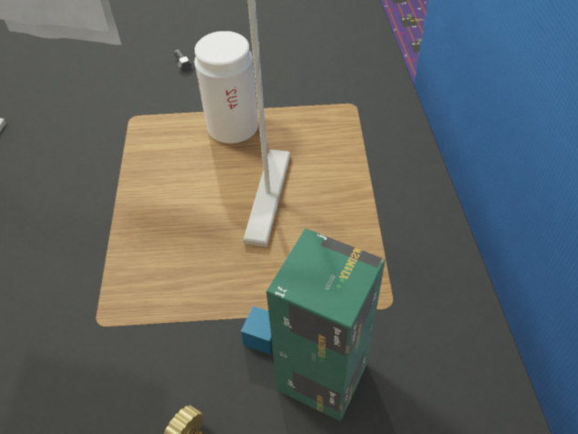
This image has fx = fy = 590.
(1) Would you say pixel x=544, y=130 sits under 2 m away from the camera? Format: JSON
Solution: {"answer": true}
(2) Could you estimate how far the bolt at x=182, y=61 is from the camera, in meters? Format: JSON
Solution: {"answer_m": 0.952}
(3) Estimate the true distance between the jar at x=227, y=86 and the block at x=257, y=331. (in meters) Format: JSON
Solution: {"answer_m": 0.326}
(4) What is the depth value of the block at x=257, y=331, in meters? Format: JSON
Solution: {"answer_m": 0.634}
